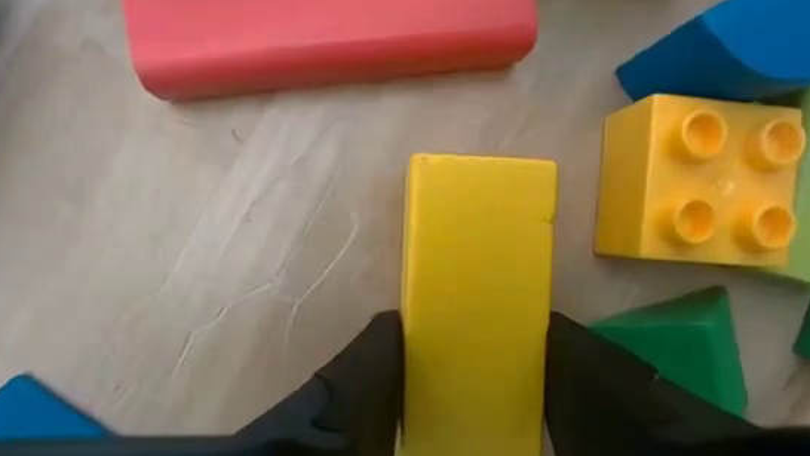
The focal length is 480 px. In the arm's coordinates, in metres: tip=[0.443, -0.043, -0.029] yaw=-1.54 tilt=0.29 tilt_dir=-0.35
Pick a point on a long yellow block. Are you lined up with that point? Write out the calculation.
Long yellow block: pixel (475, 284)
Where the gripper would land: (457, 342)
Offset right in the picture ~ 0.000 m
Offset up in the picture ~ 0.015 m
Picture right, in the arm's axes = (cos(yaw), sin(yaw)) = (cos(-1.54), sin(-1.54)) = (0.031, -1.000)
Picture up, in the arm's axes = (-sin(yaw), cos(yaw)) = (1.000, 0.031)
Move = offset right * picture right + offset up * picture up = 0.000 * (0.031, -1.000) + 0.015 * (1.000, 0.031) = (0.015, 0.000) m
New position = tip + move = (0.443, -0.043) + (0.015, 0.000) = (0.458, -0.043) m
Distance to move = sqrt(0.015**2 + 0.000**2) = 0.015 m
Lined up (within 0.02 m)? 0.015 < 0.02, so yes
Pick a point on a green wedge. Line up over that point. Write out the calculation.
Green wedge: pixel (683, 343)
Where the gripper would land: (457, 342)
Offset right in the picture ~ 0.041 m
Offset up in the picture ~ 0.004 m
Picture right, in the arm's axes = (cos(yaw), sin(yaw)) = (cos(-1.54), sin(-1.54)) = (0.031, -1.000)
Picture up, in the arm's axes = (-sin(yaw), cos(yaw)) = (1.000, 0.031)
Move = offset right * picture right + offset up * picture up = 0.041 * (0.031, -1.000) + 0.004 * (1.000, 0.031) = (0.005, -0.041) m
New position = tip + move = (0.443, -0.043) + (0.005, -0.041) = (0.448, -0.084) m
Distance to move = sqrt(0.005**2 + (-0.041)**2) = 0.041 m
Already lined up (within 0.02 m)? 0.041 >= 0.02, so no
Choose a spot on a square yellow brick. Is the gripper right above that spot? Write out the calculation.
Square yellow brick: pixel (699, 180)
Where the gripper would land: (457, 342)
Offset right in the picture ~ 0.044 m
Offset up in the picture ~ 0.035 m
Picture right, in the arm's axes = (cos(yaw), sin(yaw)) = (cos(-1.54), sin(-1.54)) = (0.031, -1.000)
Picture up, in the arm's axes = (-sin(yaw), cos(yaw)) = (1.000, 0.031)
Move = offset right * picture right + offset up * picture up = 0.044 * (0.031, -1.000) + 0.035 * (1.000, 0.031) = (0.036, -0.043) m
New position = tip + move = (0.443, -0.043) + (0.036, -0.043) = (0.479, -0.086) m
Distance to move = sqrt(0.036**2 + (-0.043)**2) = 0.056 m
Lined up (within 0.02 m)? 0.056 >= 0.02, so no
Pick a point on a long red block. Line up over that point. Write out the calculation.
Long red block: pixel (327, 40)
Where the gripper would land: (457, 342)
Offset right in the picture ~ -0.028 m
Offset up in the picture ~ 0.062 m
Picture right, in the arm's axes = (cos(yaw), sin(yaw)) = (cos(-1.54), sin(-1.54)) = (0.031, -1.000)
Picture up, in the arm's axes = (-sin(yaw), cos(yaw)) = (1.000, 0.031)
Move = offset right * picture right + offset up * picture up = -0.028 * (0.031, -1.000) + 0.062 * (1.000, 0.031) = (0.061, 0.030) m
New position = tip + move = (0.443, -0.043) + (0.061, 0.030) = (0.504, -0.013) m
Distance to move = sqrt(0.061**2 + 0.030**2) = 0.068 m
Already lined up (within 0.02 m)? 0.068 >= 0.02, so no
